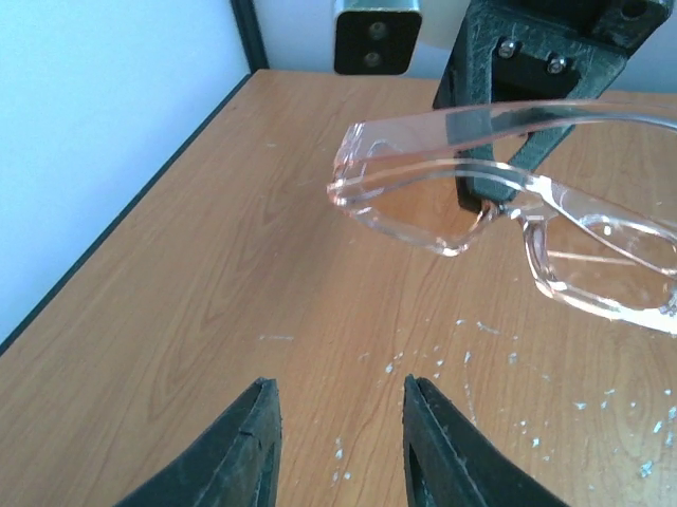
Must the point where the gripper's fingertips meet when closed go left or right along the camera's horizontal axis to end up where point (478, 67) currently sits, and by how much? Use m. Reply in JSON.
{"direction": "right", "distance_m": 0.056}

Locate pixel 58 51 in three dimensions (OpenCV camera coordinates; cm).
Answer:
(-31.0, -22.9, 46.0)

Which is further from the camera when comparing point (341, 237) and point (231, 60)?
point (231, 60)

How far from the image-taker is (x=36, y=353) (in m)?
0.419

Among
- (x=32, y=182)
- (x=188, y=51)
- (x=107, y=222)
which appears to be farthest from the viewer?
(x=188, y=51)

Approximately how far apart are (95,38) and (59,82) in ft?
0.252

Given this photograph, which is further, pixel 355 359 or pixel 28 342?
pixel 28 342

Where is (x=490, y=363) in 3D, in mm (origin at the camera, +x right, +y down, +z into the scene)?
(132, 93, 351)

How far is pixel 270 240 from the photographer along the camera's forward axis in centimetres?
47.6

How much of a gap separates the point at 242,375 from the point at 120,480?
124mm

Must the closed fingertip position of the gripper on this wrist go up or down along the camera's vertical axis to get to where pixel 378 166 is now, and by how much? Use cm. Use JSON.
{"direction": "up", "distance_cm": 6.6}

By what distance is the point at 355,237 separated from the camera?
46.3cm

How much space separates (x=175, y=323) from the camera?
41.9 cm

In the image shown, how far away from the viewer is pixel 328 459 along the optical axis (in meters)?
0.320

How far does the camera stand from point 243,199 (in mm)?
529

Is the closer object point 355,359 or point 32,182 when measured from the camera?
point 355,359

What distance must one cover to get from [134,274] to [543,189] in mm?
446

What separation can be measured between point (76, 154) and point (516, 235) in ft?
1.716

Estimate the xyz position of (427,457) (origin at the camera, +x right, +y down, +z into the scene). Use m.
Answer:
(0.017, 0.038, 0.076)

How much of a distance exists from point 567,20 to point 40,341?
0.513 m

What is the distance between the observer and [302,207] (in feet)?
1.655

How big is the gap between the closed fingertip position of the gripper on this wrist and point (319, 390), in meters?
0.274

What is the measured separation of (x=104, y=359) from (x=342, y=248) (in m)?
0.264

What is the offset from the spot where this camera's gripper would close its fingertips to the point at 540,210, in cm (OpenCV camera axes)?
(7.2, -5.1, 5.3)

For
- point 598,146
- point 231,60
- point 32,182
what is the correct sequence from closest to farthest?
point 32,182
point 598,146
point 231,60

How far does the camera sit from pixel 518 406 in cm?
32.6

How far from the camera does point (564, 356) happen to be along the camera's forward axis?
34.6 centimetres
